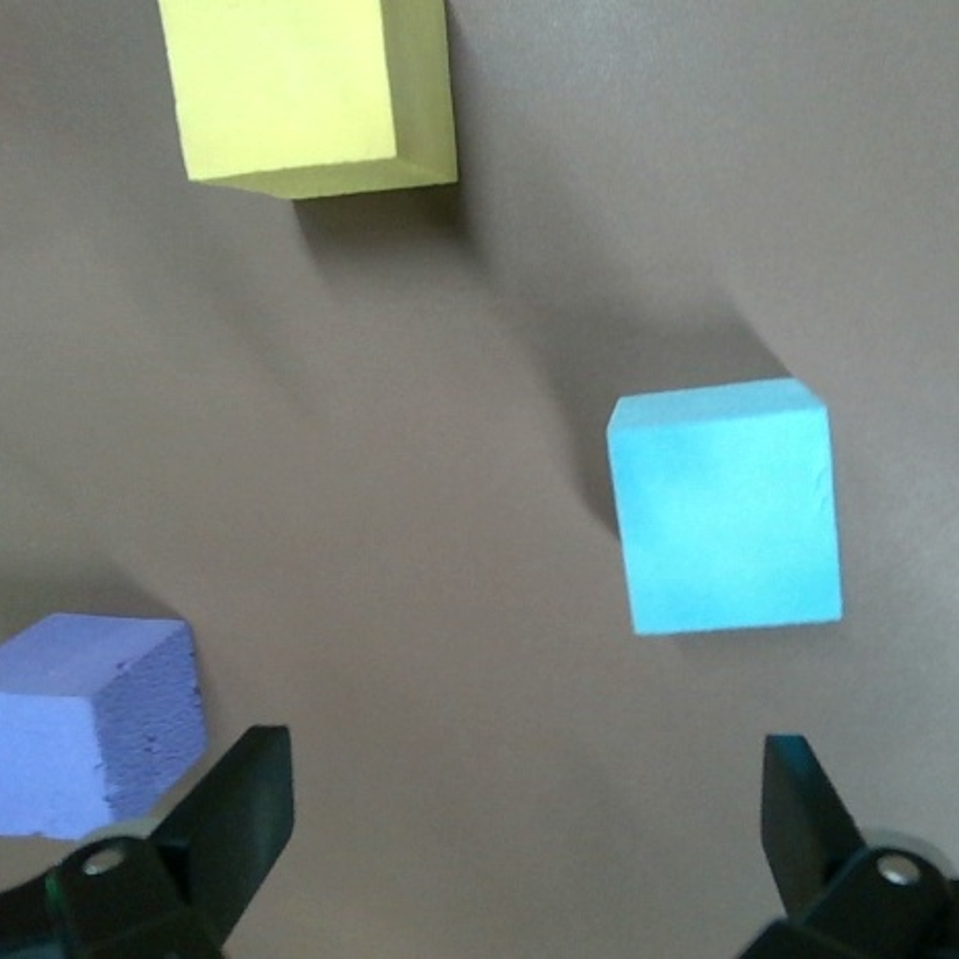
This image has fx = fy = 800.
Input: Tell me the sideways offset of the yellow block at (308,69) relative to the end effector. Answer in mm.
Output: left 59 mm
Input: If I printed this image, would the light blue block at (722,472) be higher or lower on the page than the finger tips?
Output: higher
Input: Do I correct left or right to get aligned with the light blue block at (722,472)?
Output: right
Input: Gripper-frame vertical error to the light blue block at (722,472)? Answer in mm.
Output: up 57 mm
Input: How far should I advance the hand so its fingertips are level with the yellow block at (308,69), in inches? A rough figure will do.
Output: 2 in
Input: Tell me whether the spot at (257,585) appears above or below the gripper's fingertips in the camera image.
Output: above
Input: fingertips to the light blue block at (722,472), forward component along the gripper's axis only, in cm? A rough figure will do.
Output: 6 cm
